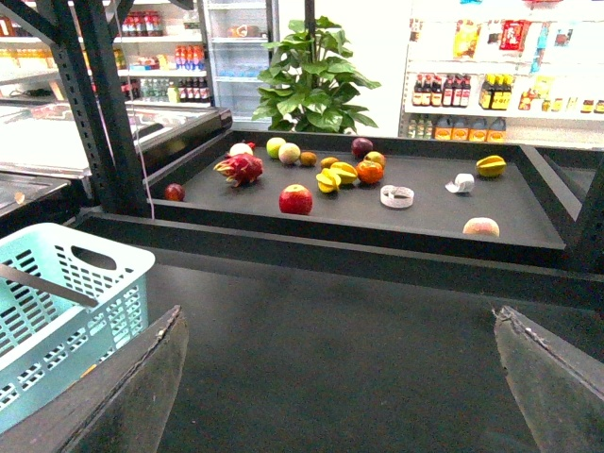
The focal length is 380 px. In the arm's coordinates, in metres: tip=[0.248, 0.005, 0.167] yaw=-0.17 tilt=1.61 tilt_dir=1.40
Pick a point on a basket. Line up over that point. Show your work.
Basket: at (53, 337)
Going straight down, the gripper lands: below the picture
Gap right in the picture ≈ -0.297 m
Gap up in the picture ≈ 0.236 m
Picture right, in the arm's axes = (cos(yaw), sin(yaw)) = (cos(-0.17), sin(-0.17)) = (0.986, -0.169)
Picture up, in the arm's axes = (-sin(yaw), cos(yaw)) = (0.169, 0.986)
Move = gap right × picture right + gap up × picture up = -0.297 × (0.986, -0.169) + 0.236 × (0.169, 0.986) = (-0.253, 0.283) m
New position = tip + move = (0.248, 0.005) + (-0.253, 0.283) = (-0.005, 0.288) m
Length of the move = √((-0.253)² + 0.283²) = 0.380 m
Lined up to begin with (within 0.02 m)? 0.380 ≥ 0.02, so no
